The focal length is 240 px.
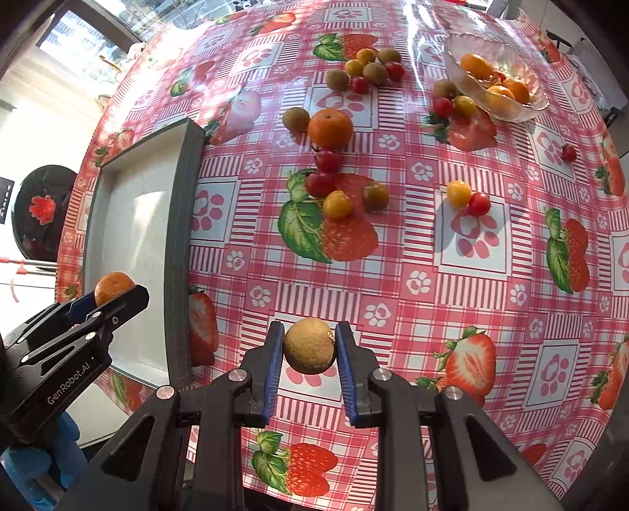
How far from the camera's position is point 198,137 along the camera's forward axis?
0.754ft

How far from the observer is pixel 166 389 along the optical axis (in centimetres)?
6.0

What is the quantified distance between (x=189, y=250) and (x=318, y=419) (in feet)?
0.67

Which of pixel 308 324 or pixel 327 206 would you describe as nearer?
pixel 308 324

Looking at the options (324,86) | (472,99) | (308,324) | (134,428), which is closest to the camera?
(134,428)

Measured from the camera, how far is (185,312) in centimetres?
21.2

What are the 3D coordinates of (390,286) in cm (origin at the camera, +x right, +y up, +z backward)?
(5.9, -2.3, -18.0)

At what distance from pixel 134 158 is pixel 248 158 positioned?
0.20 meters

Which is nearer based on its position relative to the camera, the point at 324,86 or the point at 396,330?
the point at 396,330

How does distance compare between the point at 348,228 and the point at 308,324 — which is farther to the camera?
the point at 348,228

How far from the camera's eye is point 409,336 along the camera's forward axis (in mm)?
170

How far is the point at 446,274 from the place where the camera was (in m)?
0.17

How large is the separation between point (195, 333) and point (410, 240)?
0.709ft

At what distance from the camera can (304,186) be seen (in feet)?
0.68

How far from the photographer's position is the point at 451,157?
182mm

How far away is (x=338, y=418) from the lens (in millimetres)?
171

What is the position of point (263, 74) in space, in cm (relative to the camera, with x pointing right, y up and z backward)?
(-6.4, 23.6, -24.5)

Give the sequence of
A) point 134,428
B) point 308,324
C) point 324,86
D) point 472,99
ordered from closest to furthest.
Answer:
point 134,428
point 308,324
point 472,99
point 324,86

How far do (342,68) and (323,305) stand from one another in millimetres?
265

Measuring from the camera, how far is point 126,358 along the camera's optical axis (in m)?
0.23

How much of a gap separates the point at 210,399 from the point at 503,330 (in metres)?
0.21

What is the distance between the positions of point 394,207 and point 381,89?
0.462 feet

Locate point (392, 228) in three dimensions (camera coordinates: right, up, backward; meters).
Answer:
(0.062, 0.022, -0.186)
